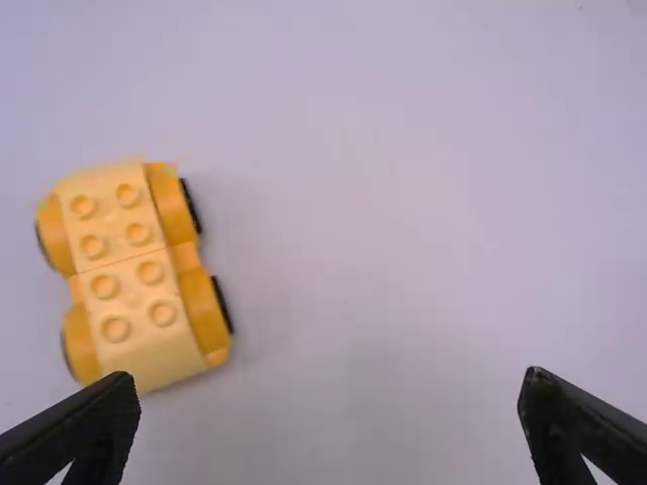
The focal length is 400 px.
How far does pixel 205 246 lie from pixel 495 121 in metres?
0.190

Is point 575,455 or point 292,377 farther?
point 292,377

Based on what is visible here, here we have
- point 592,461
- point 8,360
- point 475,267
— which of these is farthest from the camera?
point 475,267

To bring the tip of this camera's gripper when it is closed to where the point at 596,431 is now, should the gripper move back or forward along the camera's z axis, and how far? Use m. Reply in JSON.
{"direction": "back", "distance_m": 0.027}

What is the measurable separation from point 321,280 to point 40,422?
139mm

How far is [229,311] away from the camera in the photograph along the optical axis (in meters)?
0.186

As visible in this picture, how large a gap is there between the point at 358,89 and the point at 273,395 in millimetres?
175

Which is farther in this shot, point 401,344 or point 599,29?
point 599,29

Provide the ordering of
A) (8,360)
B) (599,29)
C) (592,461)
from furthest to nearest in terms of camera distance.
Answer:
(599,29)
(8,360)
(592,461)

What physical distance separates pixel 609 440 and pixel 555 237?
0.191 meters

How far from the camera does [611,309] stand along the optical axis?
22.4 centimetres

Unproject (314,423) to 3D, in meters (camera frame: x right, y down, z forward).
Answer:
(-0.004, 0.080, 0.178)

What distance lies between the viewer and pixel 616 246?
0.779 ft

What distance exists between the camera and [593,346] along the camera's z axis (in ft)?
0.706

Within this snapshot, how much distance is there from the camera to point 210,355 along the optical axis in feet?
0.519

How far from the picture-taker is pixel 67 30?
0.693 ft

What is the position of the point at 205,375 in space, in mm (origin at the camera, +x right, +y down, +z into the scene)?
(-53, 57, 176)

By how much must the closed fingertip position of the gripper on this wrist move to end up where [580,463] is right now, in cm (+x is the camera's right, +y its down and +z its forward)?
(5.2, 0.9, -1.5)

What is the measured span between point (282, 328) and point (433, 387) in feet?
0.259

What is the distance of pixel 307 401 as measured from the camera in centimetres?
18.1

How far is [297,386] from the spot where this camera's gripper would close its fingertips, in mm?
92

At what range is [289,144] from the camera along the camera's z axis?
21.6 centimetres

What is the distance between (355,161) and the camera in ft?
0.723

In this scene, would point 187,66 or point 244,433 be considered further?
point 187,66

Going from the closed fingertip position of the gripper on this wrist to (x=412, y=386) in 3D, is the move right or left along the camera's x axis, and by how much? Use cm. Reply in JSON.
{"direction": "right", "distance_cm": 4.2}

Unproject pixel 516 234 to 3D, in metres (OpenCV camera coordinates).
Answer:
(0.110, -0.007, 0.226)

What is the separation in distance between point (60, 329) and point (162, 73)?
140 mm
